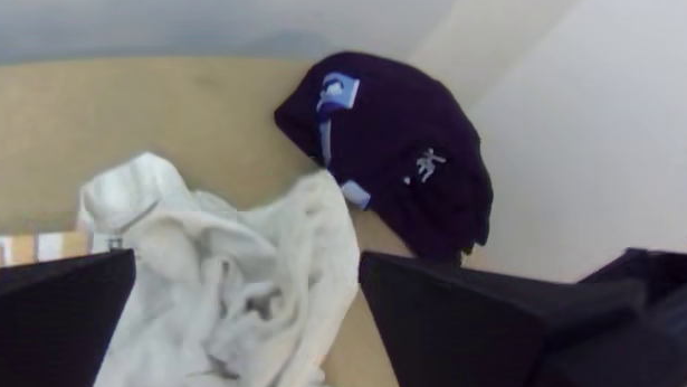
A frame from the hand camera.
**Question:** Which is closer to where the photo was taken from, point (199, 139) or point (531, 225)? Return JSON.
**Answer:** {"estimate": "point (199, 139)"}

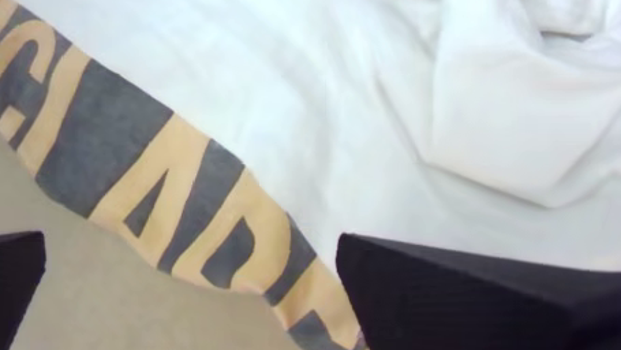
**Question:** Which is closer to where the photo was taken from, point (0, 138) or point (371, 275)? Return JSON.
**Answer:** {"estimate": "point (371, 275)"}

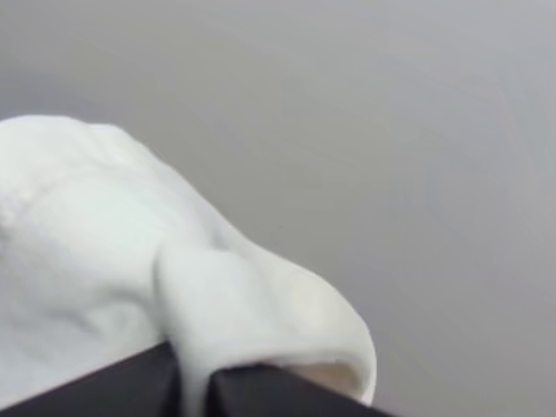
**Question:** Which is closer to where the photo was taken from, point (430, 411) or point (264, 52)? Return JSON.
**Answer:** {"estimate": "point (264, 52)"}

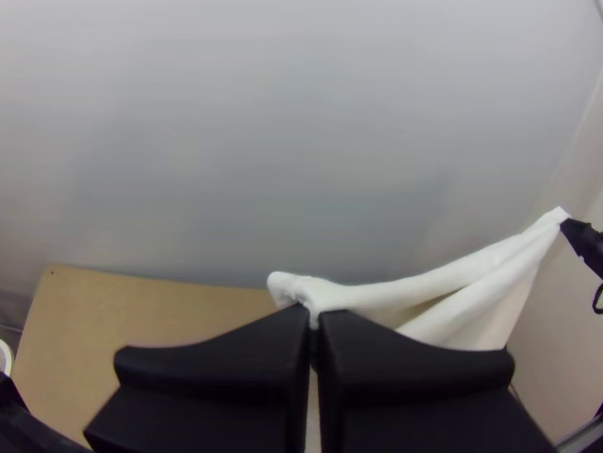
**Question:** Which is closer to where the photo was taken from, point (368, 91) or point (214, 275)? Return JSON.
**Answer:** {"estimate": "point (368, 91)"}

